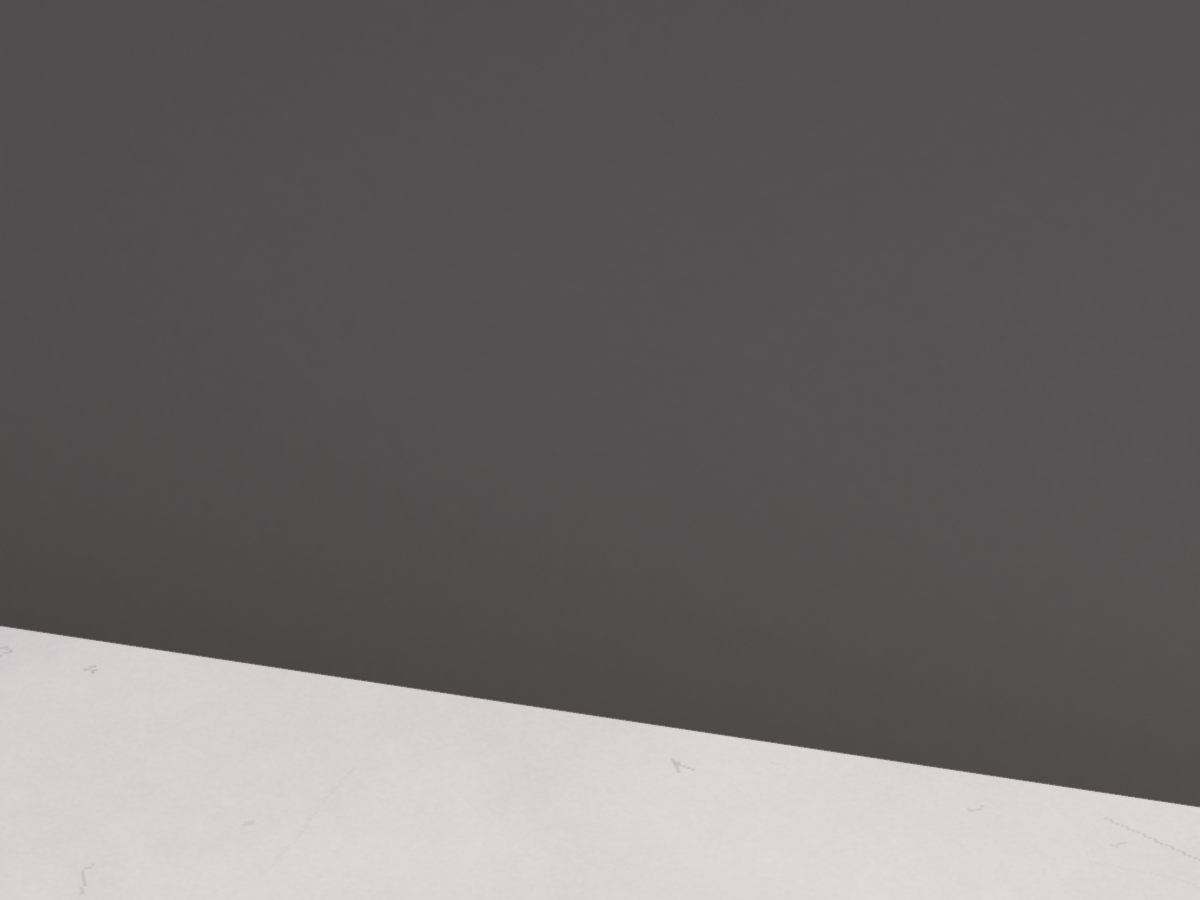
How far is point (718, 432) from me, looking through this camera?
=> In camera coordinates, point (718, 432) has a depth of 14.6 inches.
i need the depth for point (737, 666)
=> Point (737, 666) has a depth from the camera of 15.3 inches.
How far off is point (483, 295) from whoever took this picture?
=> Along the camera's viewing axis, point (483, 295) is 14.6 inches out.
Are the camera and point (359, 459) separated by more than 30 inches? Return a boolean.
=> false
